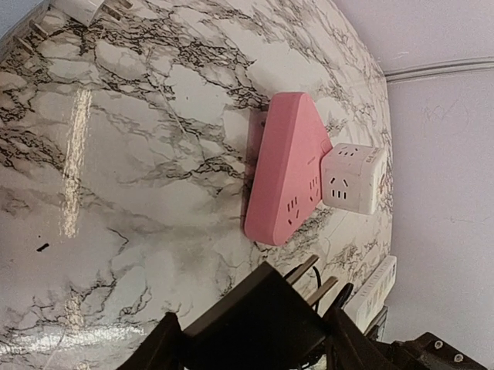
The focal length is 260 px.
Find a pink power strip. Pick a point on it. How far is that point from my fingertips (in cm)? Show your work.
Where the fingertips would meet: at (254, 325), depth ≈ 9.3 cm
Pink power strip: at (285, 196), depth ≈ 21.0 cm
Ahead = object depth - fingertip depth = 21.0 - 9.3 = 11.7 cm
Right of the fingertips ≈ 2.6 cm
Down from the fingertips ≈ -4.8 cm
Straight-line distance = √(ahead² + right² + down²) = √(11.7² + 2.6² + (-4.8)²) = 12.9 cm
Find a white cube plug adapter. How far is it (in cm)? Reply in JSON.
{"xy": [352, 169], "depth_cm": 22.9}
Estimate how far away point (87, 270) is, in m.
0.129
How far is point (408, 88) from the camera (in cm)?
67.8
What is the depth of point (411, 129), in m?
0.675
